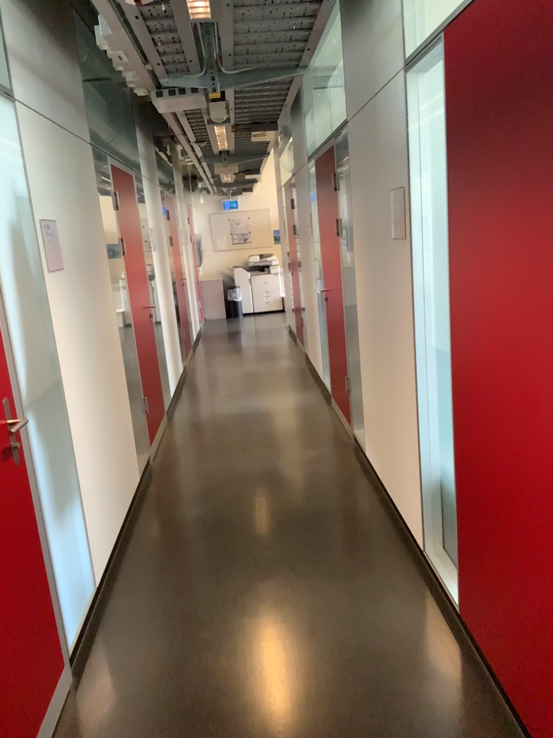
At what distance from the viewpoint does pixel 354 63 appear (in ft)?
9.42

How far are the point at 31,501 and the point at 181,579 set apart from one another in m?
1.06

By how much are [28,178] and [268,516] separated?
2145 mm

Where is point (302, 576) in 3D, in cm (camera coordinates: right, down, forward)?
(13, 100, 285)

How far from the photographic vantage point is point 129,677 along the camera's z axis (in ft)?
7.55

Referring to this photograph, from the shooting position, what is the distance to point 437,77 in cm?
225

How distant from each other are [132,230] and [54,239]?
234 cm

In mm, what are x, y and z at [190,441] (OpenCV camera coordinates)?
(-678, 638, 4910)

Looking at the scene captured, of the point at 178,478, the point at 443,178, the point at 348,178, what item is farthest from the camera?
the point at 178,478

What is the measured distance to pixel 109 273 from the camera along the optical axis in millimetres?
3766

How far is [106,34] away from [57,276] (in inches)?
38.7

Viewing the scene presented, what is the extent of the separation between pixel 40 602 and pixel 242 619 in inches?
34.0

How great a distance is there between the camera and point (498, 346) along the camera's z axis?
175 centimetres

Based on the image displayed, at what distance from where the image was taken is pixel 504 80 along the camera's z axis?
1.52m

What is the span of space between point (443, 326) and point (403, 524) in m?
1.32

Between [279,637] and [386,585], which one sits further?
[386,585]

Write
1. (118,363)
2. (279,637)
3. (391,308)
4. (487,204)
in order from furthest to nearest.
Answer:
(118,363)
(391,308)
(279,637)
(487,204)

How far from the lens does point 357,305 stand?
3678 mm

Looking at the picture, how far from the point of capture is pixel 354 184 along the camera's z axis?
327cm

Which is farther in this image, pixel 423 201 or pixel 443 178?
pixel 423 201

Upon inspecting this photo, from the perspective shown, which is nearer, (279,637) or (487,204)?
(487,204)

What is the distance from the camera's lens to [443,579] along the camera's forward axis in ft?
8.15

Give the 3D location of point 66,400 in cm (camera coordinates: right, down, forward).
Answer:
(-86, 16, 254)
